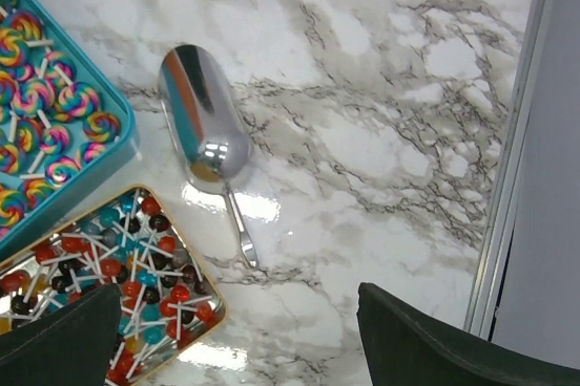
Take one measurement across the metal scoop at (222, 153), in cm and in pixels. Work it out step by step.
True size ≈ 5.4 cm
Edge pixels: (186, 169), (252, 142)
Size in pixels = √((252 − 186)² + (169 − 142)²) = 71 px
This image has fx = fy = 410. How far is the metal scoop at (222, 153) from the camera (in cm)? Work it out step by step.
Depth = focal length × true size ÷ size in pixels = 410 × 5.4 ÷ 71 = 31.2 cm
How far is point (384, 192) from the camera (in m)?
0.37
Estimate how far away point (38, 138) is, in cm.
29.6
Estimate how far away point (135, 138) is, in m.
0.29
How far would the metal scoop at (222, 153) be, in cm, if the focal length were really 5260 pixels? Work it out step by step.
Depth = focal length × true size ÷ size in pixels = 5260 × 5.4 ÷ 71 = 400.1 cm
